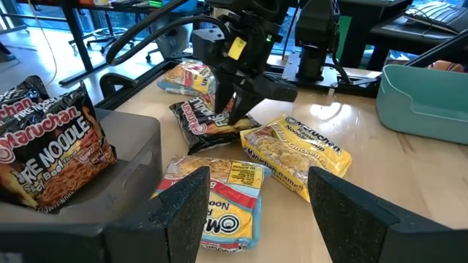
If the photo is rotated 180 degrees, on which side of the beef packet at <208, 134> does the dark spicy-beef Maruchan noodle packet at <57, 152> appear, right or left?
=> right
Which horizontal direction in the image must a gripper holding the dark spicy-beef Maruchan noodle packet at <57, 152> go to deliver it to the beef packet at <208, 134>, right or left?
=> right
